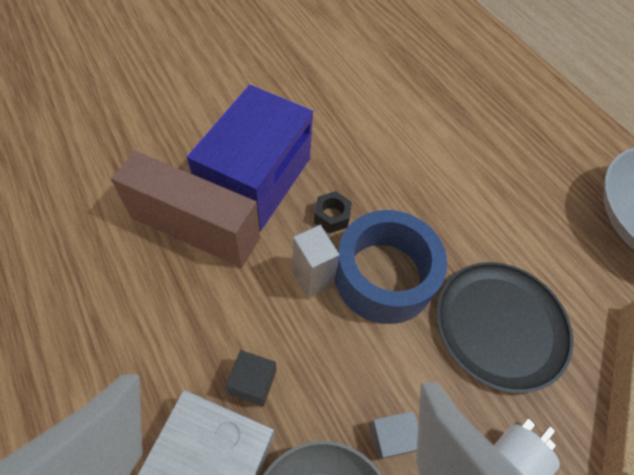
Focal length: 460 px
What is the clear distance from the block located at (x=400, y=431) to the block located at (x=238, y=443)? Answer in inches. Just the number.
3

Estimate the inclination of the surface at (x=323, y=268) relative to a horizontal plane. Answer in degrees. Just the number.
90

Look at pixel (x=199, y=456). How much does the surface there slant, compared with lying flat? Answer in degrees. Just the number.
0

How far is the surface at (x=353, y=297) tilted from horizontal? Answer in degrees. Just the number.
90

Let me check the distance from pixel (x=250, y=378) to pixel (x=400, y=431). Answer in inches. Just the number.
5

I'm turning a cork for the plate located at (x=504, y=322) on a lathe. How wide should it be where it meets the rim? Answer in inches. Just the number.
5

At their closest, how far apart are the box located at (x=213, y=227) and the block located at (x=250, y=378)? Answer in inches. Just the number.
4

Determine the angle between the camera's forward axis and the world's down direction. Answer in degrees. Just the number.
30

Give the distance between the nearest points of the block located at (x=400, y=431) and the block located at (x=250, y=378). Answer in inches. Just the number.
4

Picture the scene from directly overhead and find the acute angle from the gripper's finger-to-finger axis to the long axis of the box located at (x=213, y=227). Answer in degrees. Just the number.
23

